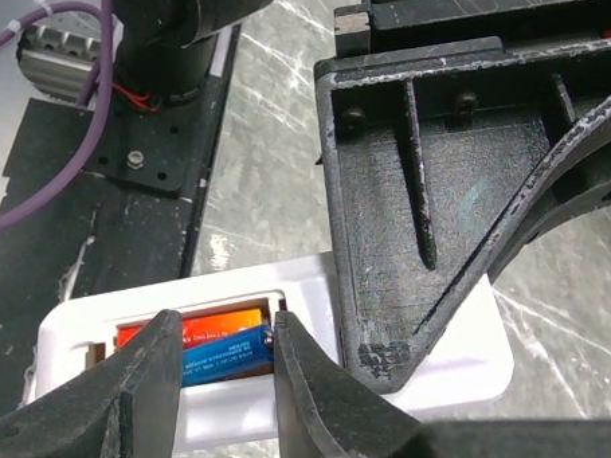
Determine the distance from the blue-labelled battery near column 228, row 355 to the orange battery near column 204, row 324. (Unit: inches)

0.5 inches

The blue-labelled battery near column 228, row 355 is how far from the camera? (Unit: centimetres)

15.1 centimetres

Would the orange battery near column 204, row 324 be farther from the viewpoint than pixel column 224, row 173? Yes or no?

No

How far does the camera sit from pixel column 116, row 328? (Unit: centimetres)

16.3 centimetres

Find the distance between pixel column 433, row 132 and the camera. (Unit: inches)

6.5 inches

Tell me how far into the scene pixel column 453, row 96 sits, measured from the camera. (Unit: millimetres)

163 millimetres

